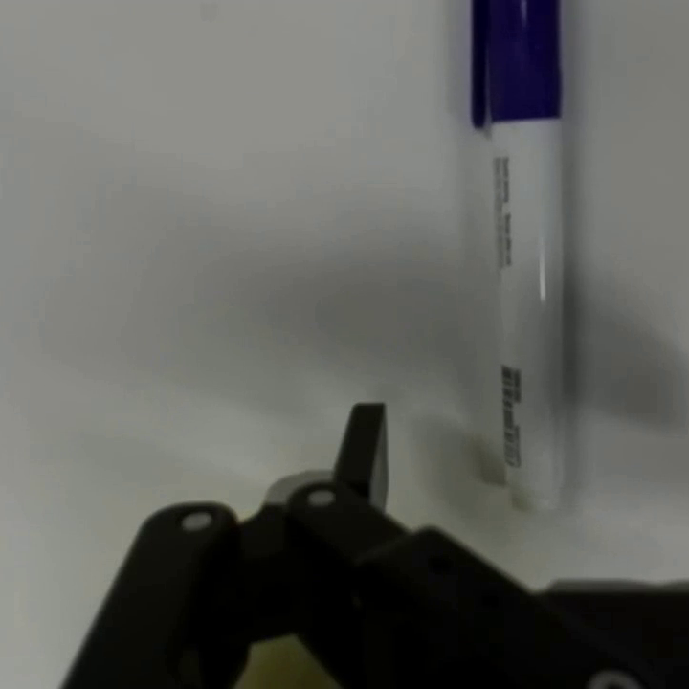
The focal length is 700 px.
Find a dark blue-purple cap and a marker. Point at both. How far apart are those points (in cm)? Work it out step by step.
Dark blue-purple cap: at (513, 55), depth ≈ 14.5 cm
Marker: at (530, 140), depth ≈ 14.9 cm
Gap in the image plane ≈ 1.7 cm
Depth gap = 14.9 - 14.5 = 0.4 cm
Straight-line distance = √(gap in the image plane² + depth gap²) = √(1.7² + 0.4²) = 1.7 cm
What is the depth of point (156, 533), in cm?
10.5
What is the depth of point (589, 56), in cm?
15.7
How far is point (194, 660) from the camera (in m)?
0.084
